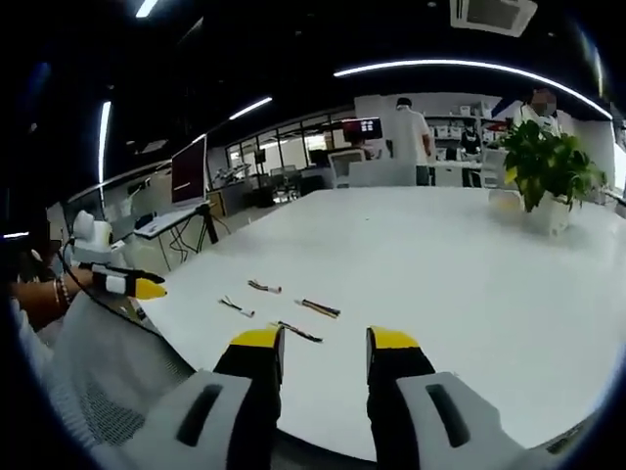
depth gap the point at (162, 180) vs the point at (298, 223): 135.8 inches.
the point at (393, 190) depth value: 41.6 inches.
the point at (183, 336) range from camera: 10.6 inches.
